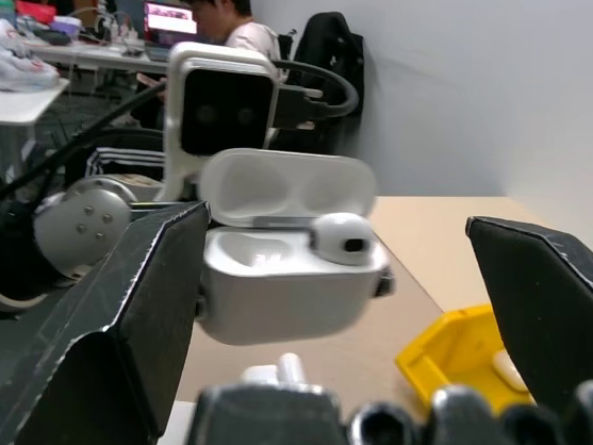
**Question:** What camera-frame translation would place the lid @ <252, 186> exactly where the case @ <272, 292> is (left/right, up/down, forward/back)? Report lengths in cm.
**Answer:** 1.1 right; 3.2 down; 3.4 back

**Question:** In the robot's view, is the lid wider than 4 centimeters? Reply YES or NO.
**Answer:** NO

